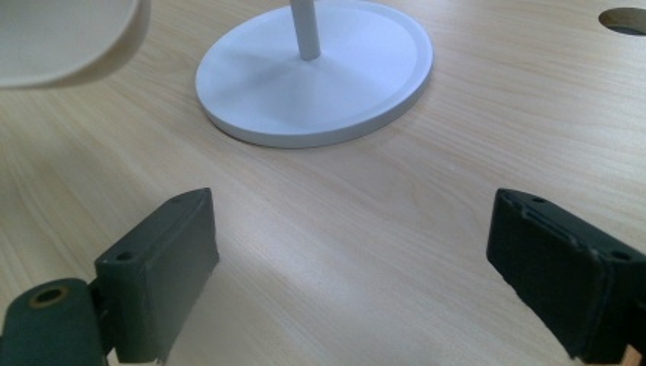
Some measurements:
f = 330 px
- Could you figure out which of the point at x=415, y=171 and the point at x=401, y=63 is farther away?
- I think the point at x=401, y=63.
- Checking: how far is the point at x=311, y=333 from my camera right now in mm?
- 159 mm.
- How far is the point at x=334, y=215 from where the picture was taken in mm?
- Estimated at 199 mm.
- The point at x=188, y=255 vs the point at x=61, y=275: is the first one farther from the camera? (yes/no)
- No
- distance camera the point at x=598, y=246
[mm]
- I'd estimate 64 mm.
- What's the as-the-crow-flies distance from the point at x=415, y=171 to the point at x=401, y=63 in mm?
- It comes to 106 mm.
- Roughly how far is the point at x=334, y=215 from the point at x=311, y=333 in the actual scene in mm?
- Roughly 67 mm.
